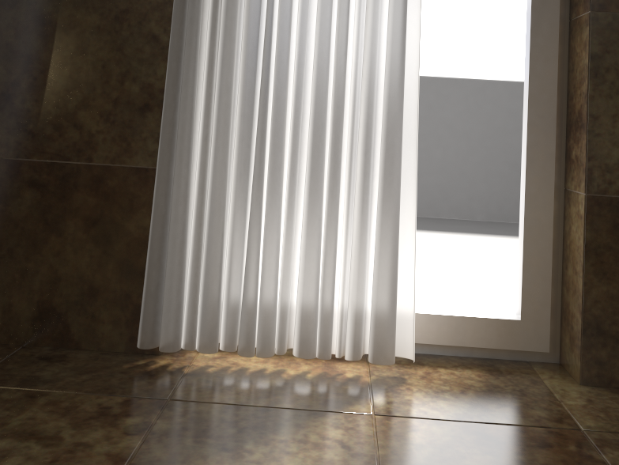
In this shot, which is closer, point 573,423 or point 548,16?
point 573,423

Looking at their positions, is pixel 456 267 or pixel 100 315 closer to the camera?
pixel 100 315

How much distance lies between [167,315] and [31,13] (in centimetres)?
65

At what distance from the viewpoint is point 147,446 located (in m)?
1.05

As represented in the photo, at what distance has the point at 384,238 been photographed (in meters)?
1.30

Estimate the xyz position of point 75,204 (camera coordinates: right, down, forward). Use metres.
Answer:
(-0.46, -0.06, 1.38)

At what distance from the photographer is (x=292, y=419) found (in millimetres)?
1166

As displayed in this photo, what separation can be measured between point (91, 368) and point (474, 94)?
299 centimetres

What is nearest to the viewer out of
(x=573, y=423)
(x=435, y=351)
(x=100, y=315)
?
(x=573, y=423)

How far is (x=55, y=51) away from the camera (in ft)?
4.38

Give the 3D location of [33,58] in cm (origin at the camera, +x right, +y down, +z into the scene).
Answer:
(-55, -34, 134)

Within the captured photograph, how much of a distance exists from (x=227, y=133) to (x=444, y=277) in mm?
1293

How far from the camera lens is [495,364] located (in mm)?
1474

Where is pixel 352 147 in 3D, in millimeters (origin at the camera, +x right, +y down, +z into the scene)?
(83, -160, 1308)

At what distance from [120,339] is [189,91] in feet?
1.64

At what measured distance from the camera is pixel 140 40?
52.1 inches

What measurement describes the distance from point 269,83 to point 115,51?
32cm

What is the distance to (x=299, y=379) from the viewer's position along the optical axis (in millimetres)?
1329

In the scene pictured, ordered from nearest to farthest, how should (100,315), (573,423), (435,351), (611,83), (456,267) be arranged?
(573,423), (611,83), (100,315), (435,351), (456,267)

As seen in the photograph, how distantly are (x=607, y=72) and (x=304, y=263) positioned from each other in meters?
0.69

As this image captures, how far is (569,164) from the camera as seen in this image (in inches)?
55.6

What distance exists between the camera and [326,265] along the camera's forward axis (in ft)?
4.35
